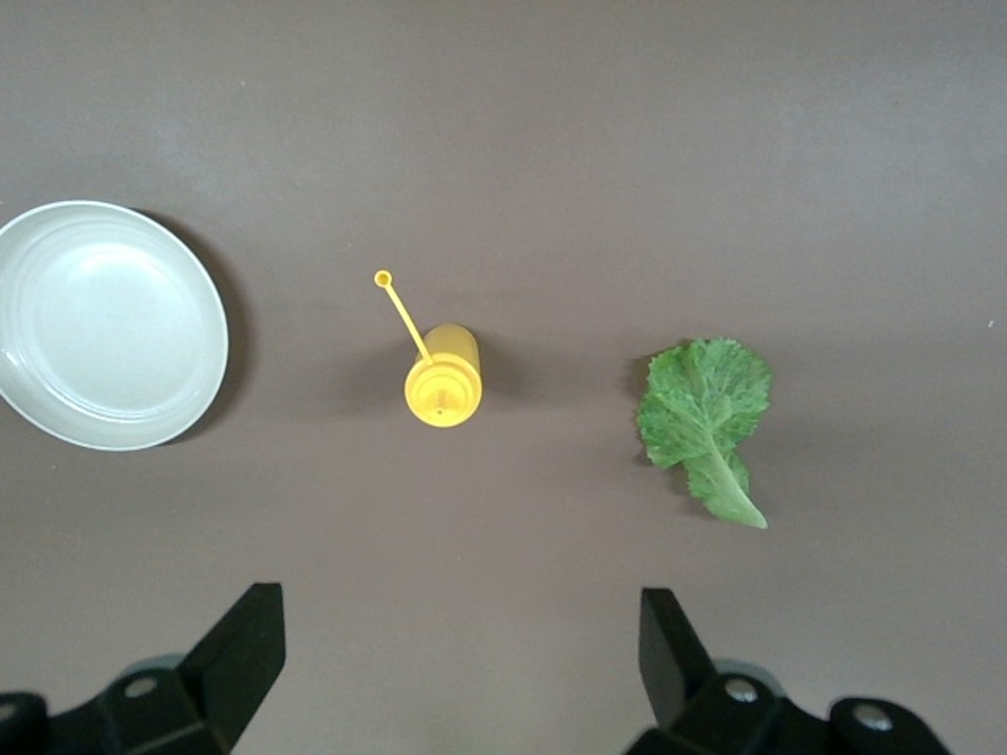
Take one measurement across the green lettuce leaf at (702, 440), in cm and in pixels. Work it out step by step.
True span ≈ 13.7 cm
Edges: (700, 498), (707, 341)
Span in pixels = √((707 − 700)² + (498 − 341)²) = 157 px
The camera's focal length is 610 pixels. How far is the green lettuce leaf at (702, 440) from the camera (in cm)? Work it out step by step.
Distance from the camera = focal length × true span / span in pixels = 610 × 13.7 / 157 = 53.2 cm
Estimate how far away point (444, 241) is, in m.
0.495
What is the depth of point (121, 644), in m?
0.573
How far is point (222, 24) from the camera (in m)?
0.455
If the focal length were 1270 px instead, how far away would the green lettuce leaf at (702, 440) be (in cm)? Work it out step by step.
Distance from the camera = focal length × true span / span in pixels = 1270 × 13.7 / 157 = 110.8 cm
